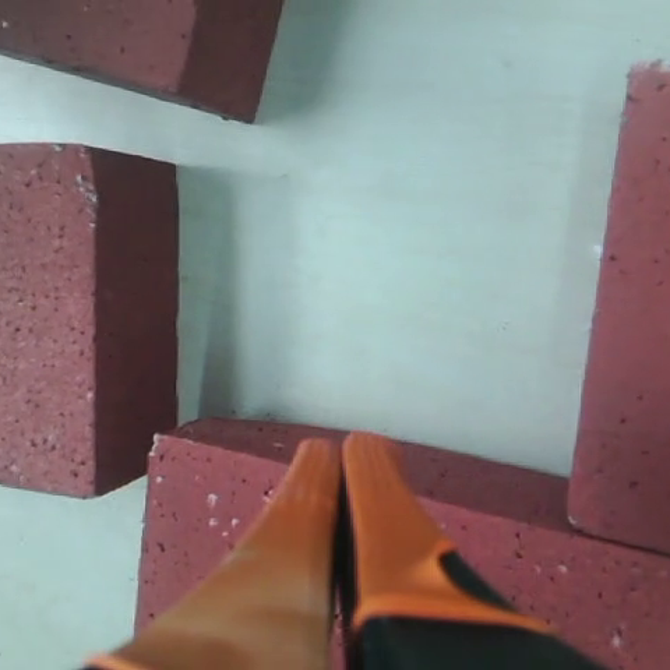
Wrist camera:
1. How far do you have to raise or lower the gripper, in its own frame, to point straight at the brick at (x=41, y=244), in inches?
up 0.4 inches
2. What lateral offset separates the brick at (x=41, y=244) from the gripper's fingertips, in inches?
left 3.9 inches
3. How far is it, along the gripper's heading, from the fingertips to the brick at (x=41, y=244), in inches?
4.8 inches
